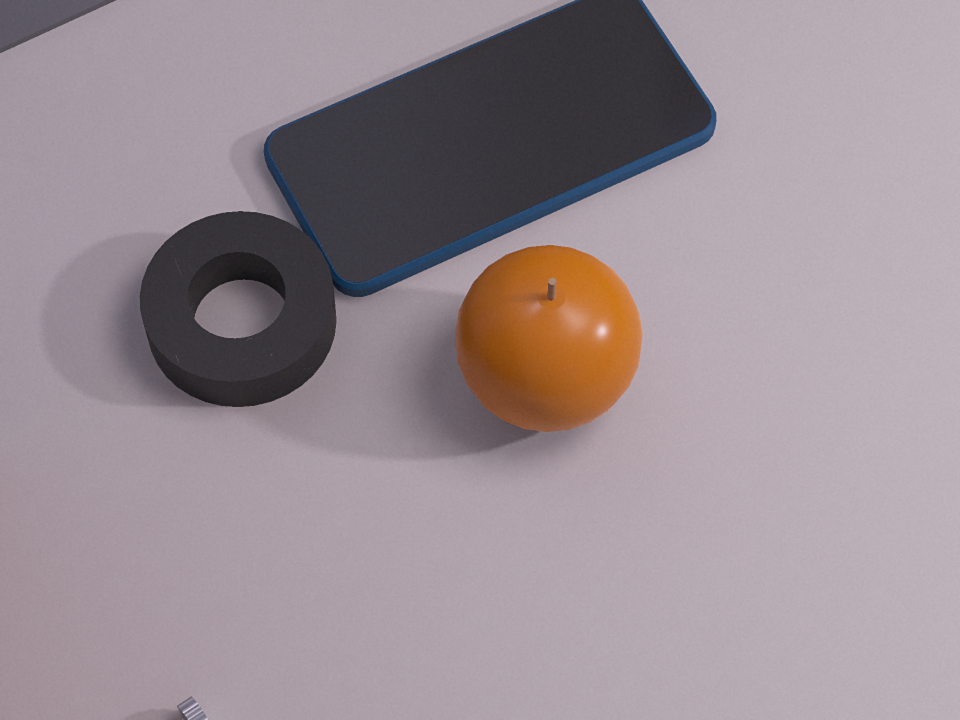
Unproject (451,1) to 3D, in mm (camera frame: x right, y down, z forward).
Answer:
(-10, -129, 801)

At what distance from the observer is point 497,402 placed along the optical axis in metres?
0.694

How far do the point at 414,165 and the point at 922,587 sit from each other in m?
0.221

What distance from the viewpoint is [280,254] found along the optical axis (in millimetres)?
732

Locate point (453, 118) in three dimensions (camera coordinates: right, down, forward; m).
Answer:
(-0.009, -0.083, 0.769)

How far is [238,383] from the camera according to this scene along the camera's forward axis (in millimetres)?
713

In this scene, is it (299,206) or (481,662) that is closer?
(481,662)

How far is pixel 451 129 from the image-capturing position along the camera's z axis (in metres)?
0.767

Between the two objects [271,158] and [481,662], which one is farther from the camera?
[271,158]

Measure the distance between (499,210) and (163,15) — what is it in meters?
0.148

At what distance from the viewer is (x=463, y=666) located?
689 mm

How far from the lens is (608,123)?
768mm

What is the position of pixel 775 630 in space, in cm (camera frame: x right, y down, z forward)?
(9.2, 8.4, 69.4)

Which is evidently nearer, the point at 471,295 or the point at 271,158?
the point at 471,295

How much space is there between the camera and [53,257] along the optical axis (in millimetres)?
753

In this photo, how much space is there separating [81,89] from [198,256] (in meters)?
0.093

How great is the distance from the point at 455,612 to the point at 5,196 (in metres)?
0.216

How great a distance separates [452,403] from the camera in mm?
729

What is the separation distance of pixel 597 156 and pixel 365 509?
5.87 inches

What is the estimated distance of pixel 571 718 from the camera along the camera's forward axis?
0.681 meters

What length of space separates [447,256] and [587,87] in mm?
81
